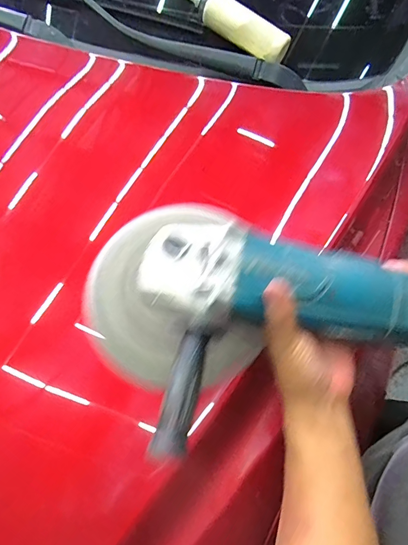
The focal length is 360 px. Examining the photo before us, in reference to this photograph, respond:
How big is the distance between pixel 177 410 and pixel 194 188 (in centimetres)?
72.9

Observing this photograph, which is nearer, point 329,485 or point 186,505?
point 329,485

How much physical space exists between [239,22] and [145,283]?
53.3cm

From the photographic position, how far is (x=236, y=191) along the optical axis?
0.906 m

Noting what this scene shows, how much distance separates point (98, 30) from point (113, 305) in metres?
0.626

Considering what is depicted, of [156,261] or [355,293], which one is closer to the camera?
[355,293]

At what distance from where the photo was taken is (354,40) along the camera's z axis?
71.9cm

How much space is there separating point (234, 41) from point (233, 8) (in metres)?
0.049

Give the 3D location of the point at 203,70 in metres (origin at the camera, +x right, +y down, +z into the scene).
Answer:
(0.000, -0.373, 0.683)

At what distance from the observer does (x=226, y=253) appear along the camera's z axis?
326 millimetres

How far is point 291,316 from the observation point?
31.3 cm

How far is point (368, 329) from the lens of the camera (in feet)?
1.042

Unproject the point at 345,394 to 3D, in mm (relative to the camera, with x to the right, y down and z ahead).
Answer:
(134, 116, 333)

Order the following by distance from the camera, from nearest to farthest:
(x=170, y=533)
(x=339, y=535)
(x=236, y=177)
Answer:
1. (x=339, y=535)
2. (x=170, y=533)
3. (x=236, y=177)

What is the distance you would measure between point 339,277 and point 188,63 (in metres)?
0.558

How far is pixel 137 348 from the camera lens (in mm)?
417

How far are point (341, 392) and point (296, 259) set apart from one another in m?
0.132

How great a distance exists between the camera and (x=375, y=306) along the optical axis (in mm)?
319

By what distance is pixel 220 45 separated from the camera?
0.667m

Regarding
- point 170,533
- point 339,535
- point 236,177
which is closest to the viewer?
point 339,535

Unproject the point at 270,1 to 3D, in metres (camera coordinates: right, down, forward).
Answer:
(0.133, -0.542, 0.740)

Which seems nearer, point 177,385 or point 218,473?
point 177,385

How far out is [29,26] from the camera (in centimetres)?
70.6
